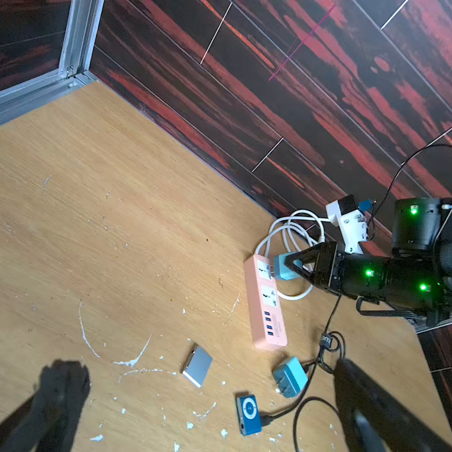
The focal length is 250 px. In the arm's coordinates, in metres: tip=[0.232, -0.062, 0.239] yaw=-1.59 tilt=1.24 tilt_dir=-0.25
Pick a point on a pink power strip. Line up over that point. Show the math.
Pink power strip: at (262, 298)
Spot straight below the gripper: (71, 424)
Error right in the picture ≈ 0.249 m
Error up in the picture ≈ 0.172 m
Picture right, in the arm's axes = (cos(yaw), sin(yaw)) = (cos(-1.59), sin(-1.59)) = (-0.019, -1.000)
Picture up, in the arm's axes = (-sin(yaw), cos(yaw)) = (1.000, -0.019)
Move = error right * picture right + error up * picture up = 0.249 * (-0.019, -1.000) + 0.172 * (1.000, -0.019) = (0.167, -0.252) m
Target = tip + move = (0.232, -0.062) + (0.167, -0.252) = (0.399, -0.314) m
Length of the move = sqrt(0.167^2 + (-0.252)^2) = 0.302 m
Lined up already (within 0.02 m)? 0.302 >= 0.02, so no
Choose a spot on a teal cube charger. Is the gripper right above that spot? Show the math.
Teal cube charger: at (290, 375)
Spot straight below the gripper: (71, 424)
Error right in the picture ≈ 0.289 m
Error up in the picture ≈ 0.067 m
Picture right, in the arm's axes = (cos(yaw), sin(yaw)) = (cos(-1.59), sin(-1.59)) = (-0.019, -1.000)
Picture up, in the arm's axes = (-sin(yaw), cos(yaw)) = (1.000, -0.019)
Move = error right * picture right + error up * picture up = 0.289 * (-0.019, -1.000) + 0.067 * (1.000, -0.019) = (0.062, -0.290) m
Target = tip + move = (0.232, -0.062) + (0.062, -0.290) = (0.294, -0.352) m
Length of the move = sqrt(0.062^2 + (-0.290)^2) = 0.297 m
Lined up (within 0.02 m)? 0.297 >= 0.02, so no
